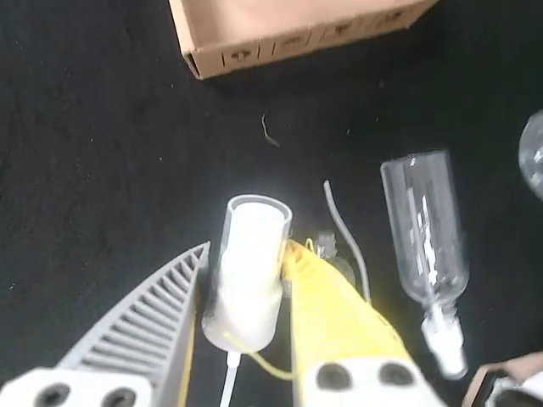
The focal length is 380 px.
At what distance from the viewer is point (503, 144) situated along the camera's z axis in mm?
279

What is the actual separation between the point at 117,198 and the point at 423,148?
0.221m

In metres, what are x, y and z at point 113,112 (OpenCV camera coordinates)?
(-0.104, -0.061, 0.271)

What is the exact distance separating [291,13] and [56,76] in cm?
17.1

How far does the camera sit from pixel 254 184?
10.76 inches

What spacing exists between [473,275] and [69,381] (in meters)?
0.281

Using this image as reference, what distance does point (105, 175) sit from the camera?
0.270 metres

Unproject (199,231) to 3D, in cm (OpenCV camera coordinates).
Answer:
(-4.4, 2.3, 27.2)

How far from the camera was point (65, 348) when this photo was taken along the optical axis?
0.270m

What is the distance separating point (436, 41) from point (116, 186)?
250 mm

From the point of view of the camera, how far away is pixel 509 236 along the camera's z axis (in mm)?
279

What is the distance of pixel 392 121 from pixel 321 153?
0.185 feet

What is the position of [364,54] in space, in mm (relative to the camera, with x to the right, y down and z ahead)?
(73, -103, 277)

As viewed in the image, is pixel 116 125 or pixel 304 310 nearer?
pixel 304 310

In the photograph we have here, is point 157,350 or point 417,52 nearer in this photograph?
point 157,350

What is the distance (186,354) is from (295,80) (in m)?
0.220

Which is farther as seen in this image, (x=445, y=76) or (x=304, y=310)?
(x=445, y=76)

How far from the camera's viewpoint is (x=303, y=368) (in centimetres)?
8.3

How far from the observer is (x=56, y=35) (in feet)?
0.886

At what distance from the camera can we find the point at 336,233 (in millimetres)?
275

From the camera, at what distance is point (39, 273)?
26.9 cm
